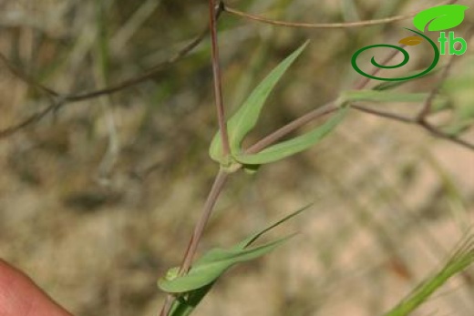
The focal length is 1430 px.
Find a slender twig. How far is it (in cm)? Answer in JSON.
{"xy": [292, 127], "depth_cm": 28.8}
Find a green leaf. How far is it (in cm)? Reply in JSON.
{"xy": [216, 267], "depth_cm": 29.5}
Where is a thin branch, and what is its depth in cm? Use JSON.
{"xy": [143, 76], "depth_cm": 35.6}
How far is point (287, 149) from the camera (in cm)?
29.2
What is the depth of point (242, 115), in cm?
30.3
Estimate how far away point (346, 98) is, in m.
0.296
